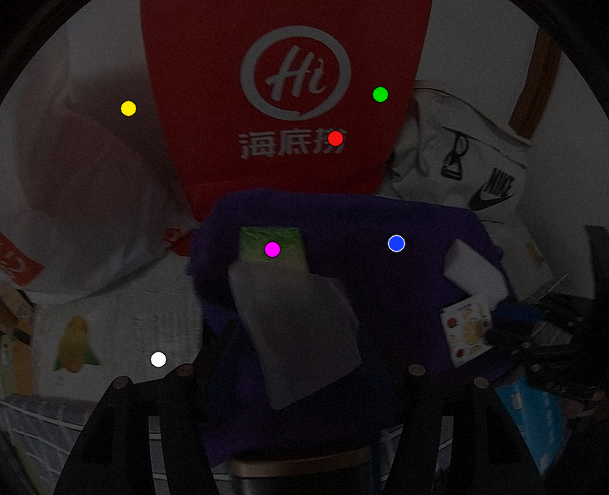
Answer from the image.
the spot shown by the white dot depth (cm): 16
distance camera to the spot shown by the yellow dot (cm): 14
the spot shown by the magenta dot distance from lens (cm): 20
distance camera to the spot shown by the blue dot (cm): 25
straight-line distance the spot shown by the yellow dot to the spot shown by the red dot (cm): 21
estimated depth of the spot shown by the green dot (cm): 16
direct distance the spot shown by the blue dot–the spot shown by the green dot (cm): 16
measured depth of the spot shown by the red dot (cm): 19
